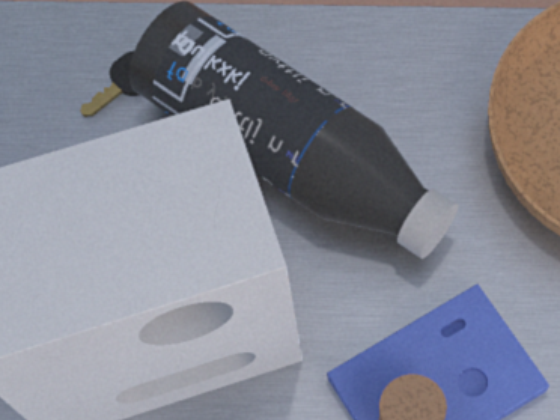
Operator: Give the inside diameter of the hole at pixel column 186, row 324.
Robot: Approximately 38 mm
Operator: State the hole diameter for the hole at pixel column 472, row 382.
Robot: Approximately 14 mm
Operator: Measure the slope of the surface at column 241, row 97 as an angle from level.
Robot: Approximately 20 degrees
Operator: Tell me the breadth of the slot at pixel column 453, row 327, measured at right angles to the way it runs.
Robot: Approximately 5 mm
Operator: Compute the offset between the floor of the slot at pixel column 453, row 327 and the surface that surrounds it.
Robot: Approximately 4 mm
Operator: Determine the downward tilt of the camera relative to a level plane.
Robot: Approximately 65 degrees
